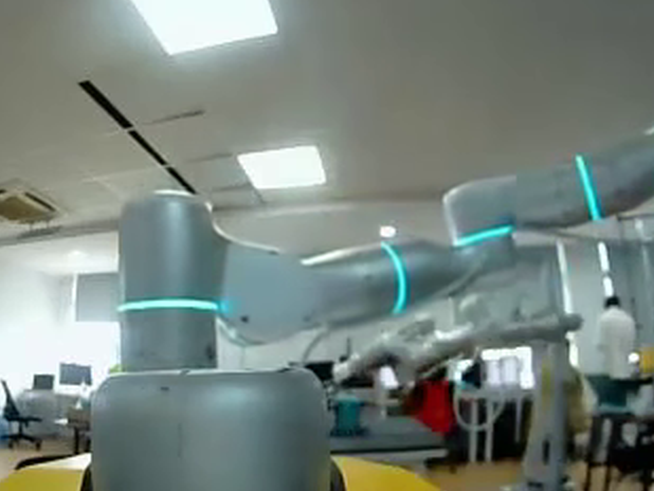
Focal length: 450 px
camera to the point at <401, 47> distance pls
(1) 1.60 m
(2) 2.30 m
2
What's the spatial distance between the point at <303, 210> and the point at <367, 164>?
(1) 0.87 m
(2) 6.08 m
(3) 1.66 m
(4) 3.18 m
1
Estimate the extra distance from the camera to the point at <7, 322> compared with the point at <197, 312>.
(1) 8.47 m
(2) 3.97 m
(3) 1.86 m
2
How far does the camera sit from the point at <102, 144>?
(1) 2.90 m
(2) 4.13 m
1
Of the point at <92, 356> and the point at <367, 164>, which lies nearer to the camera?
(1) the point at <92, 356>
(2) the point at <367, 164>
2
